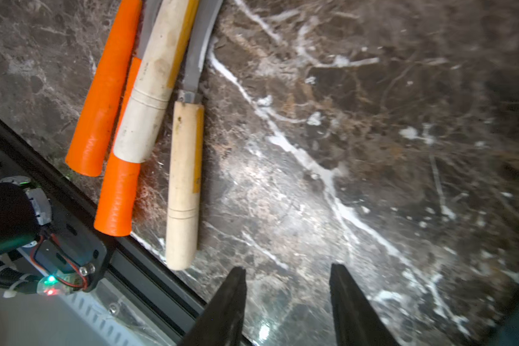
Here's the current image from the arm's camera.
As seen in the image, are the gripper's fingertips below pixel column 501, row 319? no
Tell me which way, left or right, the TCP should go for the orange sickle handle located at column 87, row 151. left
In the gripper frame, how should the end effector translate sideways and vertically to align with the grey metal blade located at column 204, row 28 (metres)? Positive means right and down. -0.063, -0.098
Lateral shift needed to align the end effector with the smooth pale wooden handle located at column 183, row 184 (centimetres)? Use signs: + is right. -8.1
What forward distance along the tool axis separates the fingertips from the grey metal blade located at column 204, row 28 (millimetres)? 114
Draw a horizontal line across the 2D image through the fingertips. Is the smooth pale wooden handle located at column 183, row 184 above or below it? above
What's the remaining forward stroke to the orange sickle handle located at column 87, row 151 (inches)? 3.8
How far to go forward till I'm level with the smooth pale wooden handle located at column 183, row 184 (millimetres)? 72
